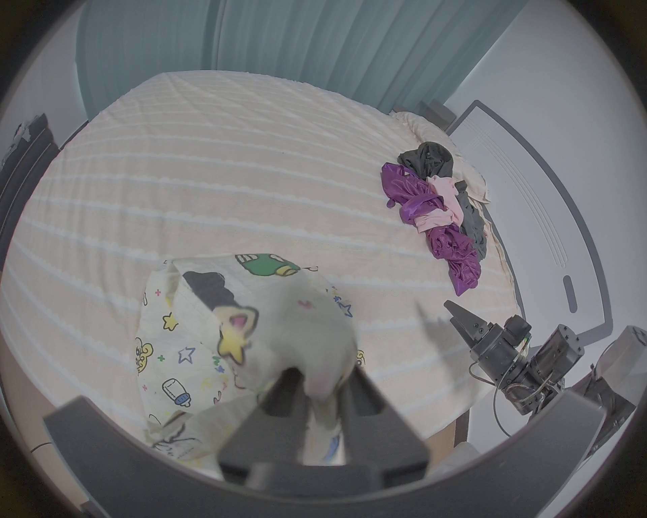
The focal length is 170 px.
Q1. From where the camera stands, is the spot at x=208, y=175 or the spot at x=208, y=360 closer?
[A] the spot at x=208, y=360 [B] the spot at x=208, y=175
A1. [A] the spot at x=208, y=360

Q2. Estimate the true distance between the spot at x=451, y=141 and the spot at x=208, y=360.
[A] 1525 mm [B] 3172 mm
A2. [A] 1525 mm

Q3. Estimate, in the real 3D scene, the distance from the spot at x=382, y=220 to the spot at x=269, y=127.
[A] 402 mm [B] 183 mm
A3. [A] 402 mm

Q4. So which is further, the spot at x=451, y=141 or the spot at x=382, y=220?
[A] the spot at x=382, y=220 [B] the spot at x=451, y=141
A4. [B] the spot at x=451, y=141

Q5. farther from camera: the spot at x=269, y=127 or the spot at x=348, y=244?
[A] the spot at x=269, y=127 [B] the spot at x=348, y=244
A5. [A] the spot at x=269, y=127

